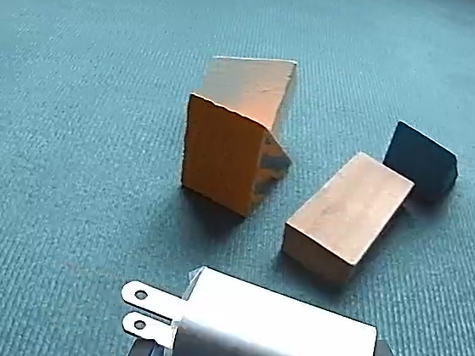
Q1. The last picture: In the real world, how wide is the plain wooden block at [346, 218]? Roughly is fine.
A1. 0.03 m

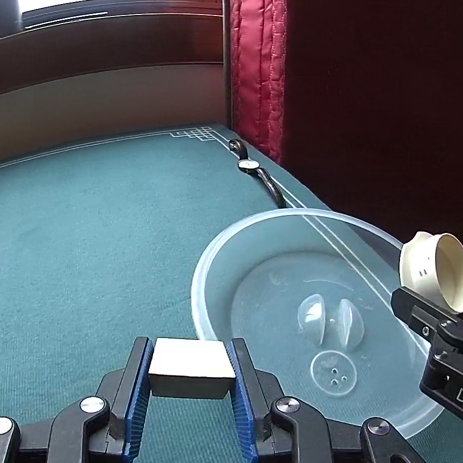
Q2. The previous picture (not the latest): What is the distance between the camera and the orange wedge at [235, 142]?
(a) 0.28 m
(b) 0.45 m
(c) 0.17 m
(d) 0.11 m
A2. (c) 0.17 m

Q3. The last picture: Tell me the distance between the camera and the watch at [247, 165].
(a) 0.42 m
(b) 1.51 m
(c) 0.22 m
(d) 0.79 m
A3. (a) 0.42 m

